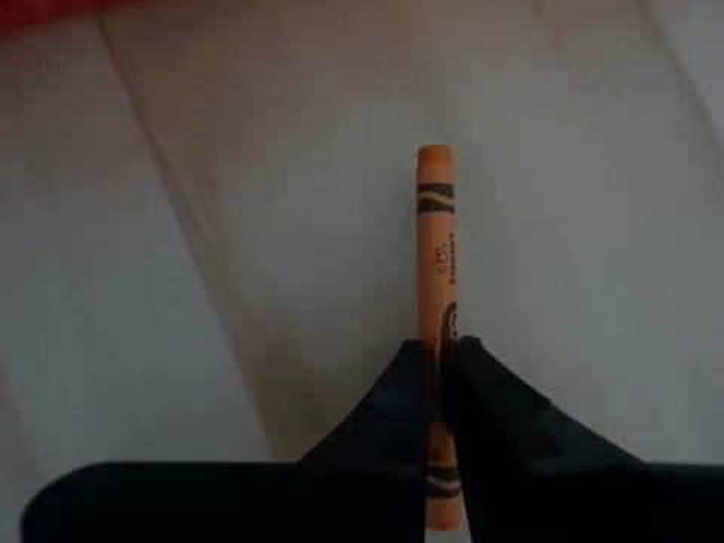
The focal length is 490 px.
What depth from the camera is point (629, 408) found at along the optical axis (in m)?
0.115

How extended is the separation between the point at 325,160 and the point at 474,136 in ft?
0.127

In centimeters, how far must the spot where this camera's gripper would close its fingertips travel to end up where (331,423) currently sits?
2.9

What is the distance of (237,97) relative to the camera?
0.403 ft

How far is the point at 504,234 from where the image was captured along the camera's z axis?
12.0 cm

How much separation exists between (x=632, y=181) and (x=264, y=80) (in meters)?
0.098

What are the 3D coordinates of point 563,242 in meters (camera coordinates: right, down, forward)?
(0.051, -0.007, 0.120)

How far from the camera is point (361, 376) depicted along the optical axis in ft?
0.372

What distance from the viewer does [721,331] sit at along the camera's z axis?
0.389 feet

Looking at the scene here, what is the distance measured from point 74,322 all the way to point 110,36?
0.070 meters

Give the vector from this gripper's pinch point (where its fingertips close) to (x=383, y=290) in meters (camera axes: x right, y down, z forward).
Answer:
(-0.012, -0.014, 0.008)

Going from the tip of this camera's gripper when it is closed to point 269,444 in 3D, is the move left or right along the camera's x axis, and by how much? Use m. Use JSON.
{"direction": "left", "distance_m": 0.038}

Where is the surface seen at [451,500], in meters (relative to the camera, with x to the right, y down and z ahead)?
(0.018, 0.046, 0.097)

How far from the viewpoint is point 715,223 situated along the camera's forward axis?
4.84 inches

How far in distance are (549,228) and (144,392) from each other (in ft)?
0.339

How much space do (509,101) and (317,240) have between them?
6.2 centimetres

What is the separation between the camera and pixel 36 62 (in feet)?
0.400

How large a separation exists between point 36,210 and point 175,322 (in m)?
0.041

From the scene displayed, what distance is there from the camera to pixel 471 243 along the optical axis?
0.119m

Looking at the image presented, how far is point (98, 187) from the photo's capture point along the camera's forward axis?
0.386ft

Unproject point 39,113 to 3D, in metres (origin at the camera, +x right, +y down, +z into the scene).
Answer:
(-0.076, -0.037, 0.120)

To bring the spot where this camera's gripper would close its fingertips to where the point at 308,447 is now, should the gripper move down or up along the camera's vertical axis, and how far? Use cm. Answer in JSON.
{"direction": "down", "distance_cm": 2.1}
